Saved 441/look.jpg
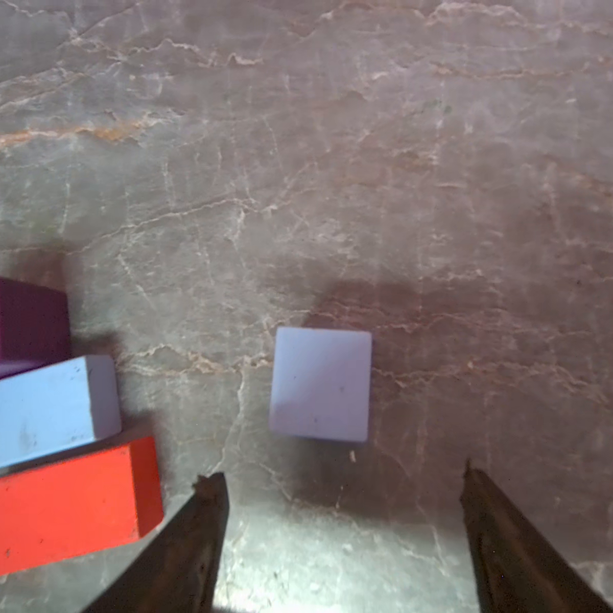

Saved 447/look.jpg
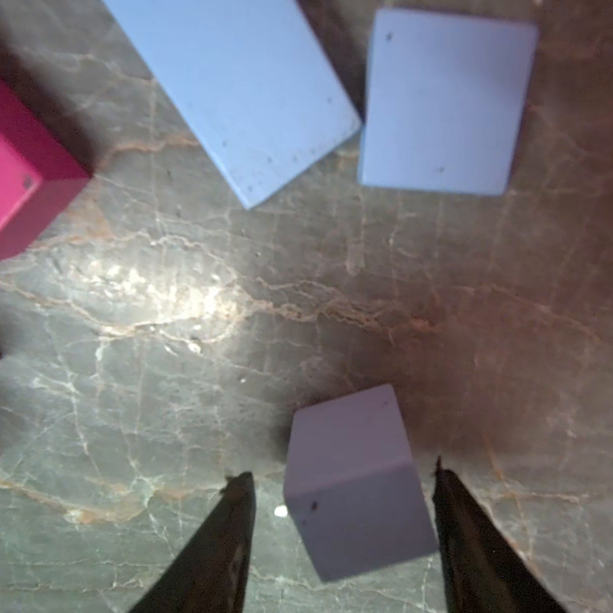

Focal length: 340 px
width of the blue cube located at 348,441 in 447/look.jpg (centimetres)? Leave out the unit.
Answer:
3.0
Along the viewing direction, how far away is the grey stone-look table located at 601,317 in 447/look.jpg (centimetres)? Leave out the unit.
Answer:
9.8
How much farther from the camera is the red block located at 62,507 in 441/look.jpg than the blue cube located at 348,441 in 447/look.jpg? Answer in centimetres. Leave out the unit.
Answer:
3.4
